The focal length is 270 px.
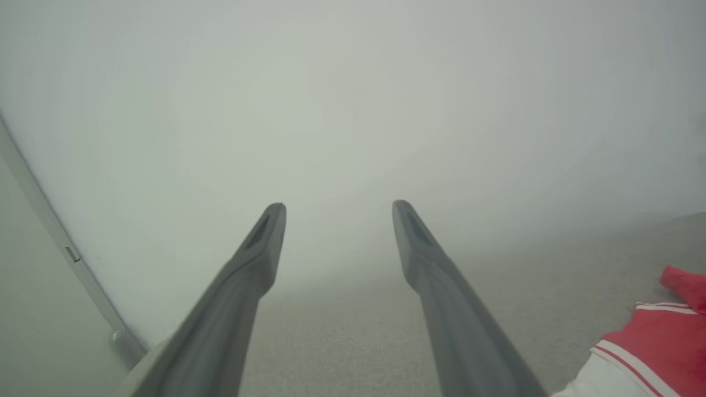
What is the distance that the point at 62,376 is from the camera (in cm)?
47.8

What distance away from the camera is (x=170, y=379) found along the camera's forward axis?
0.161 feet

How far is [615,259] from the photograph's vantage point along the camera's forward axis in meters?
0.35

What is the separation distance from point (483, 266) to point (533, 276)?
6.7cm

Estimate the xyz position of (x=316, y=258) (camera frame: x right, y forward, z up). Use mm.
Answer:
(-78, 592, -152)

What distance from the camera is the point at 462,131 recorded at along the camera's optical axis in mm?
518

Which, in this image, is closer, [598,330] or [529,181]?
[598,330]

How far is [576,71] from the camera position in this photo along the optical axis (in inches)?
19.30

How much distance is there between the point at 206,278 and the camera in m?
0.60

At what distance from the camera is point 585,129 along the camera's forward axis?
525mm

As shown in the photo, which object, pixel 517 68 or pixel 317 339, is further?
pixel 517 68

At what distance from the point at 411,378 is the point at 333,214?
34.4 cm

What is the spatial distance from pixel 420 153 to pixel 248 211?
1.199ft

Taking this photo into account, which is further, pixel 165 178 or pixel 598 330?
pixel 165 178

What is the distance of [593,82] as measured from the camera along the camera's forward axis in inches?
19.59

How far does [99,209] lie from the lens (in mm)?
542

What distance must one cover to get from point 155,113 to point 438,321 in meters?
0.60

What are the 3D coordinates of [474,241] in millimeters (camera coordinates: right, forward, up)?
(268, 591, -114)

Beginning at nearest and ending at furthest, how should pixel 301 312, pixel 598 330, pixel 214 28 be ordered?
pixel 598 330, pixel 301 312, pixel 214 28

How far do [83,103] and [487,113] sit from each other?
2.491 ft

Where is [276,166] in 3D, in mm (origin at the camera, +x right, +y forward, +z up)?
(-148, 527, 46)

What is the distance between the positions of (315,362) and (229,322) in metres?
0.29

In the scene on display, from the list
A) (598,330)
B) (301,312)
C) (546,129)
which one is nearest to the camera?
(598,330)
